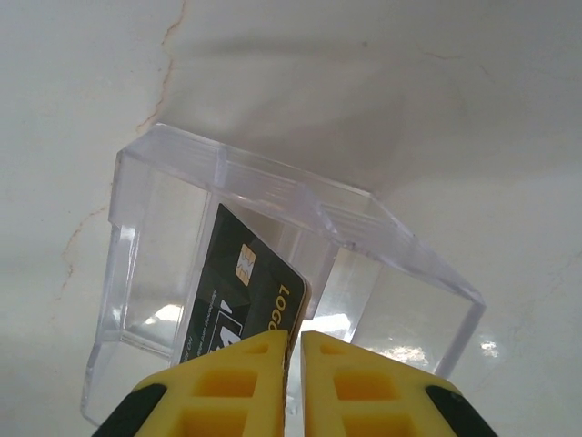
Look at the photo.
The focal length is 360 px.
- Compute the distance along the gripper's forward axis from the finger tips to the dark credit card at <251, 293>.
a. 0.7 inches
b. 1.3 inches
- a
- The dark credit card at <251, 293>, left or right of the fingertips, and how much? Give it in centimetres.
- Left: 1.3 centimetres.
